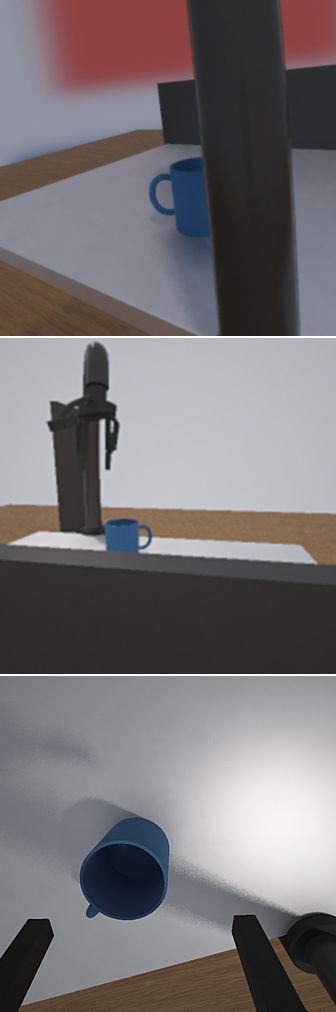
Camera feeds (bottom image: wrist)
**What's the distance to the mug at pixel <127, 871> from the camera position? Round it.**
That's 13 in.

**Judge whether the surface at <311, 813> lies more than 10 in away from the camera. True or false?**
True

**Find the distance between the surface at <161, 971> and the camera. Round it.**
The depth is 51 in.

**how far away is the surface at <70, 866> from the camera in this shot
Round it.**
Looks like 14 in.

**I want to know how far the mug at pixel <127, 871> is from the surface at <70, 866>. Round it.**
Best guess: 3 in.

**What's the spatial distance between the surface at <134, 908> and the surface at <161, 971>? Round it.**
Looks like 46 in.

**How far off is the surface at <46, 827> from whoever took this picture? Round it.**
13 in, roughly.

